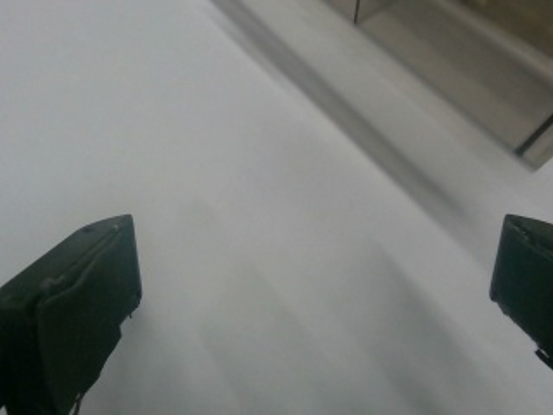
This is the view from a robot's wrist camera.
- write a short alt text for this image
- an open, empty gripper above a plain pale surface, with a blurry diagonal edge behind it.
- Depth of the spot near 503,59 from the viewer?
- 6.5 inches
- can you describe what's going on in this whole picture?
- two dark gripper fingers poke in from the left and right edges, held wide open over a plain, pale surface with some soft shadows on it. a blurry grey band runs diagonally across the upper part, and there's a brownish area with thin dark lines in the top right corner. nothing is being held between the fingers.
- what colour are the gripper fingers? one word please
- black
